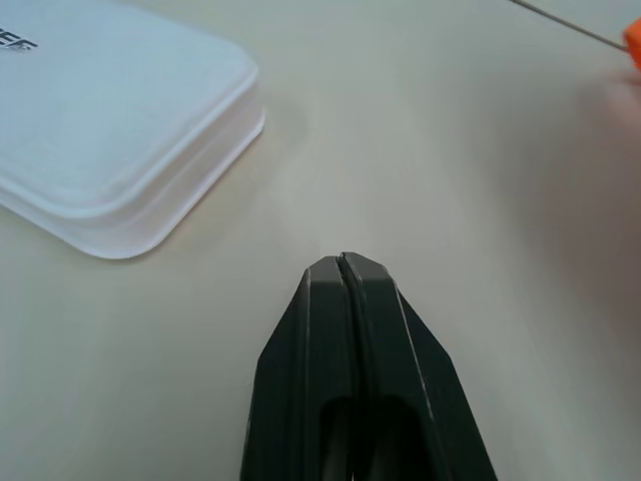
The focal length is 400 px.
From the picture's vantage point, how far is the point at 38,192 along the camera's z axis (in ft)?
0.300

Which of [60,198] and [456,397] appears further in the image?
[60,198]

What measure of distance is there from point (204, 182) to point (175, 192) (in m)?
0.011

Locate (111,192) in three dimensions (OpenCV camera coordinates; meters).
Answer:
(-0.048, -0.011, 0.092)

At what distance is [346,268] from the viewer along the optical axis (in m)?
0.081

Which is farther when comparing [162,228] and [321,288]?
[162,228]

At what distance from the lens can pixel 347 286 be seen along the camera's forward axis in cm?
7.4

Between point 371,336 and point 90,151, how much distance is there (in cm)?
8.1

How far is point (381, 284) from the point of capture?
0.234 ft

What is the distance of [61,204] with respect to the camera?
9.1 cm

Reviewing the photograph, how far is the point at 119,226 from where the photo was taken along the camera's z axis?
0.322 ft

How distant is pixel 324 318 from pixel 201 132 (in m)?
0.069

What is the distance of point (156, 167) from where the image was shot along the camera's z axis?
0.325 feet

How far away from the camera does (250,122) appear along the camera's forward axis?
0.124m

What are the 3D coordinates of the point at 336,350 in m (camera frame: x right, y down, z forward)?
(0.003, 0.017, 0.060)

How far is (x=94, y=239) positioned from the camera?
0.100 m

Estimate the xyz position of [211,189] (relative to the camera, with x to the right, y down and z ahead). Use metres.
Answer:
(-0.033, -0.016, 0.125)

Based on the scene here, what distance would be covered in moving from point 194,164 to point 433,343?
80 millimetres

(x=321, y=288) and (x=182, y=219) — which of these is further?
(x=182, y=219)

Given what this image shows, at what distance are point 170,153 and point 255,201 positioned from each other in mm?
32
